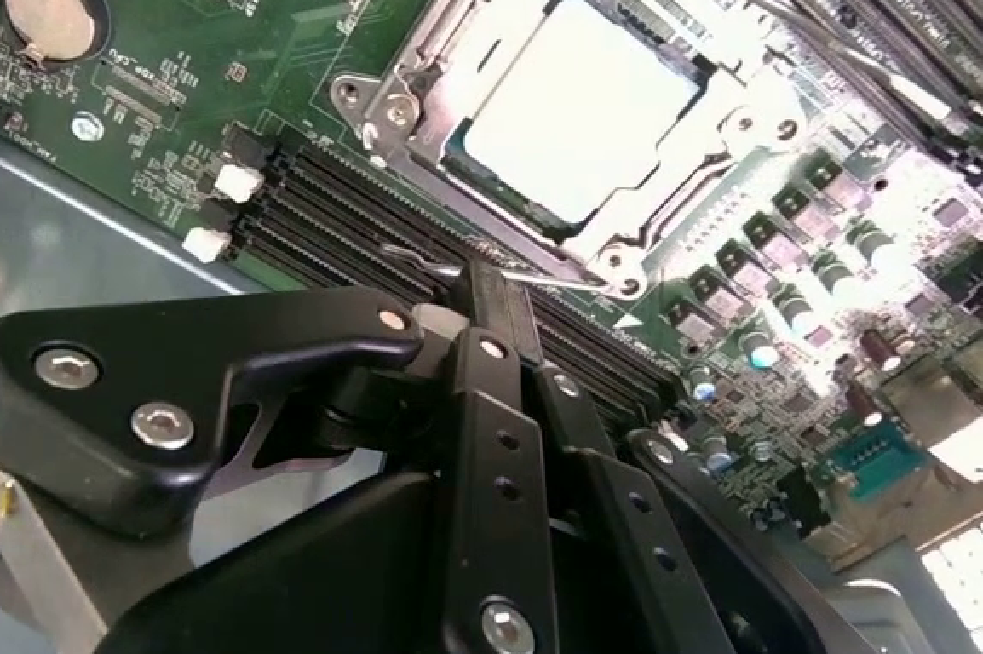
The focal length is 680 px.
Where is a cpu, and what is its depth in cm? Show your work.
Location: (578, 109)
Opposite edges: (524, 196), (637, 40)
Span in pixels = √((637 − 524)² + (196 − 40)²) = 193 px
Physical span ≈ 4.3 cm
Distance from the camera = focal length × physical span / span in pixels = 680 × 4.3 / 193 = 15.2 cm
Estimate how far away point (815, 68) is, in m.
0.158
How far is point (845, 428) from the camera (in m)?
0.223
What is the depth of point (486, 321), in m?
0.133
